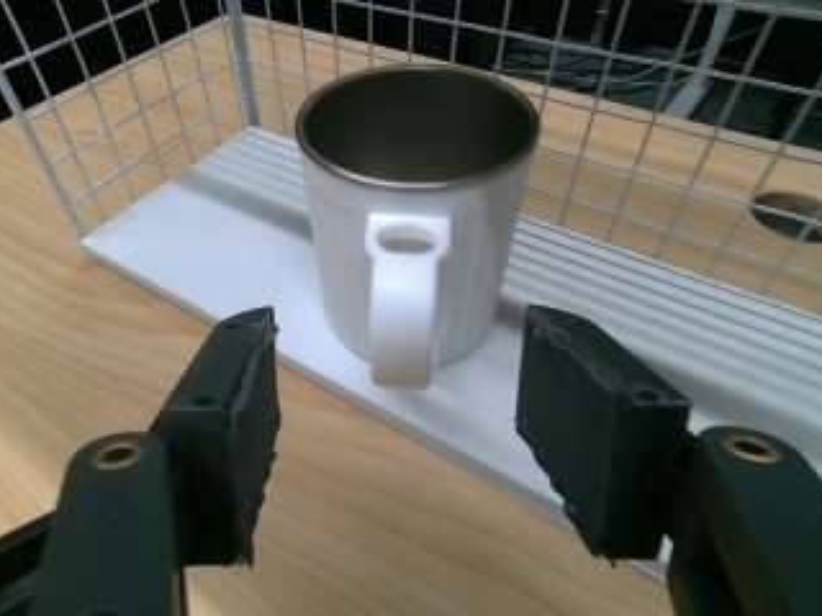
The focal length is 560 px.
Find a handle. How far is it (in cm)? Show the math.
Pixel: (404, 237)
Edge pixels: (400, 387), (409, 217)
Apparent span = √((409 - 400)² + (387 - 217)²) = 170 px
Real span ≈ 5.5 cm
Depth = focal length × real span / apparent span = 560 × 5.5 / 170 = 18.1 cm
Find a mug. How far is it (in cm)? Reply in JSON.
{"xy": [417, 134], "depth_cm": 24.7}
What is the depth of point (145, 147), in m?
0.425
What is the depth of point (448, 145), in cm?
24.5
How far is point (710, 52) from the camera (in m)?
1.559
